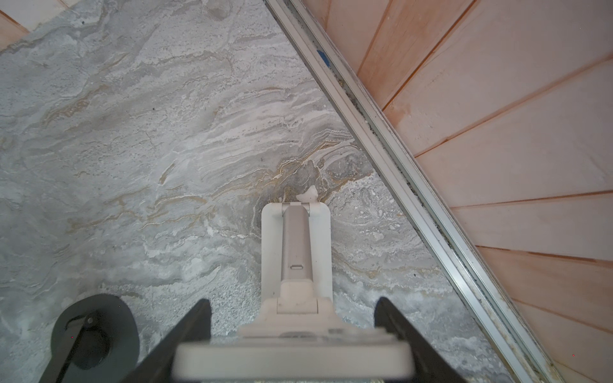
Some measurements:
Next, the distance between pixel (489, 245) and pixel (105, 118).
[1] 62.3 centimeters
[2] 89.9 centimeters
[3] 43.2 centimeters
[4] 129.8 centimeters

3

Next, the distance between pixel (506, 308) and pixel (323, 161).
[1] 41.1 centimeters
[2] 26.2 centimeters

2

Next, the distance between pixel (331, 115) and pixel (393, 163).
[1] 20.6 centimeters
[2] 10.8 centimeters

2

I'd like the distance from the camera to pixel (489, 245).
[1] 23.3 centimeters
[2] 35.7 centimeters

1

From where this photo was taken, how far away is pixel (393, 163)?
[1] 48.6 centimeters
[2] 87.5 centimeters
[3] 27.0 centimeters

3

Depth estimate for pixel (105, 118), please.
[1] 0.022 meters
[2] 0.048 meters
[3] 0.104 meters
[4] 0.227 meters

4

